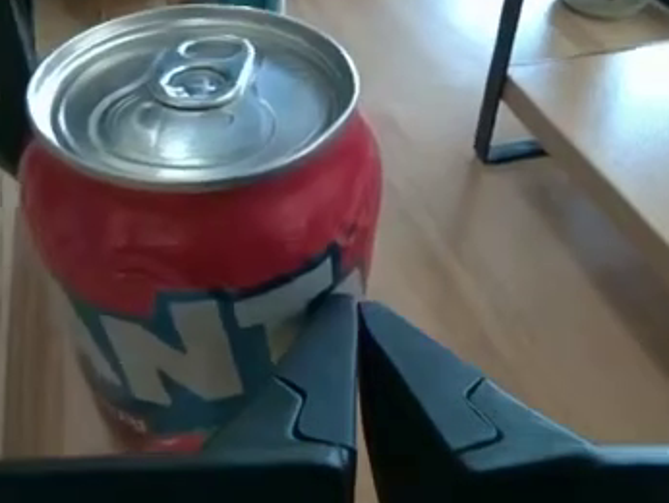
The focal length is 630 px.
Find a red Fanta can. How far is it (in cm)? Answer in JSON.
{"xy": [203, 167], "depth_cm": 9.6}
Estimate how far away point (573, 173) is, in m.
0.229
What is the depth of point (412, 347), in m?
0.082
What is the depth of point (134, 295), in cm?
10.1
